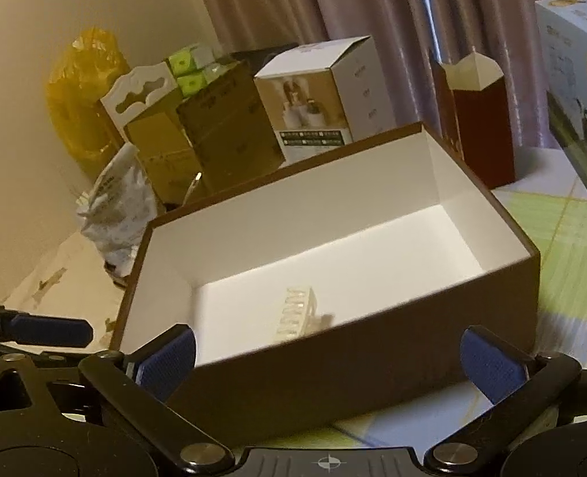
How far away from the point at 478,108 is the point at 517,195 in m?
0.122

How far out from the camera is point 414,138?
46.1 centimetres

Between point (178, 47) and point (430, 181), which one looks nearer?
point (430, 181)

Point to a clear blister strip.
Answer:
[294,310]

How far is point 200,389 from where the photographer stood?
30.1cm

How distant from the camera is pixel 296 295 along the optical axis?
0.418 m

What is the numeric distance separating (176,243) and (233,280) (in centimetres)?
8.6

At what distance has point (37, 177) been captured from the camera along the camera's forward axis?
149.0 cm

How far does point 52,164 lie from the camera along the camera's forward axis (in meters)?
1.529

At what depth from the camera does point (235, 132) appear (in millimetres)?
1339

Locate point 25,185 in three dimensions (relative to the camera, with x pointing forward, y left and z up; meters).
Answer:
(1.456, 1.061, 0.199)

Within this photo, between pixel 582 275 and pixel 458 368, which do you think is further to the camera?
pixel 582 275

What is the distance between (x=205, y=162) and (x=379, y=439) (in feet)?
3.441

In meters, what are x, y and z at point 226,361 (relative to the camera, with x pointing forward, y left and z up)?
(0.284, 0.046, -0.083)

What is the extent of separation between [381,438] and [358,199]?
0.907 feet

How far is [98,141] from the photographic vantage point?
1.477 m

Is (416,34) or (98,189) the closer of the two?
(98,189)

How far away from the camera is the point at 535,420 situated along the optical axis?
0.207 ft
